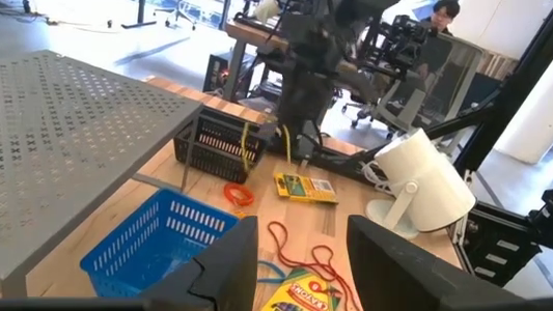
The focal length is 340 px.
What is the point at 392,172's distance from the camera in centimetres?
56.3

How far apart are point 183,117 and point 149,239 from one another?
0.158m

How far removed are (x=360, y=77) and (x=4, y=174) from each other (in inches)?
14.50

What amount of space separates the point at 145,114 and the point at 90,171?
12.6 cm

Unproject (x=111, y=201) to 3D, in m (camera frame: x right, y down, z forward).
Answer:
(-0.232, 0.065, 0.467)

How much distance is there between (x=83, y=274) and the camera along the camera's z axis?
14.11 inches

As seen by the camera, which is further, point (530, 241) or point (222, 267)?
point (530, 241)

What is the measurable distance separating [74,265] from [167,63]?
3306mm

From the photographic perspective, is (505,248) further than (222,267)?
Yes

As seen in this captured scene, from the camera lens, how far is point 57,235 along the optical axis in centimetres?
21.4

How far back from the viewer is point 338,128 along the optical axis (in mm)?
3050

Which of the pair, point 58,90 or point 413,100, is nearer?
point 58,90

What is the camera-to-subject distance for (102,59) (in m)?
3.009

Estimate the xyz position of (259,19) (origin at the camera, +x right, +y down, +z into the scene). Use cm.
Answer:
(-10.5, -86.0, 216.0)

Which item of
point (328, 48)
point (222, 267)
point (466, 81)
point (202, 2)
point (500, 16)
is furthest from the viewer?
point (202, 2)

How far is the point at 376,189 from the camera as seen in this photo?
2.364 feet

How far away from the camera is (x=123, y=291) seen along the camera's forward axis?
0.310 meters

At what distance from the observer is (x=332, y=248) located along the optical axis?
1.685ft

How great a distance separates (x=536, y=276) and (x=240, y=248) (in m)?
2.736

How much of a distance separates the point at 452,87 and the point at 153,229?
2.591m

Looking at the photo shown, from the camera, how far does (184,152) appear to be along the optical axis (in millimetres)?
578

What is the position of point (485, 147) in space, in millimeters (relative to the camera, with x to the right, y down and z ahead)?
(402, -15, 644)

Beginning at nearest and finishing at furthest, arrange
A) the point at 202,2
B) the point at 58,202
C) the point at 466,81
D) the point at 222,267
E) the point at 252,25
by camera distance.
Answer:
the point at 222,267, the point at 58,202, the point at 252,25, the point at 466,81, the point at 202,2
